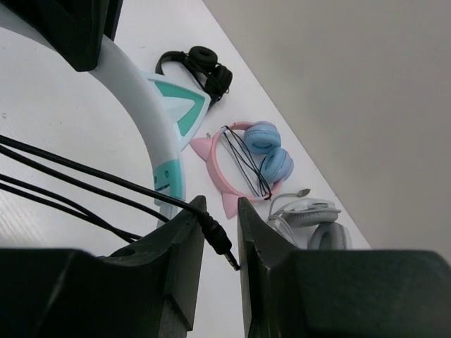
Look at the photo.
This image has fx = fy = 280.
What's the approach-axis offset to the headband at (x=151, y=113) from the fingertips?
Along the gripper's pointing direction, the headband at (x=151, y=113) lies ahead of the fingertips by 0.040 m.
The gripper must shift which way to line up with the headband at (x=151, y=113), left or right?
The headband at (x=151, y=113) is positioned to the gripper's left.
